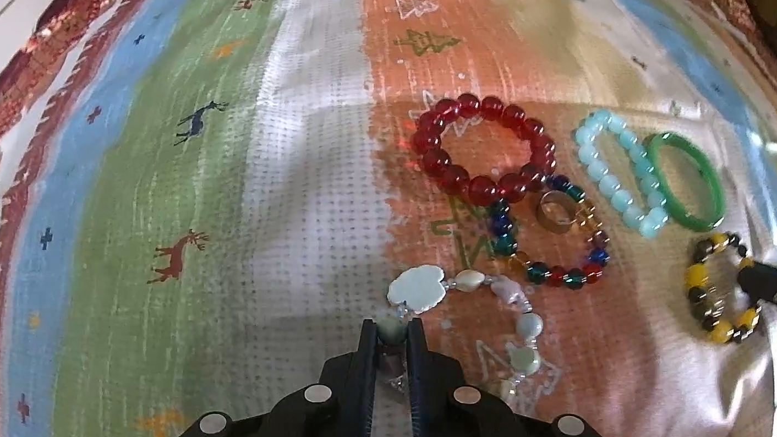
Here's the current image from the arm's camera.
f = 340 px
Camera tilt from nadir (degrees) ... 28
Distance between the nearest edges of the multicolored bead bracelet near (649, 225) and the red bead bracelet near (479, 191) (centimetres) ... 2.0
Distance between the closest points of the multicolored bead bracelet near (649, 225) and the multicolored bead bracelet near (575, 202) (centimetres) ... 1.5
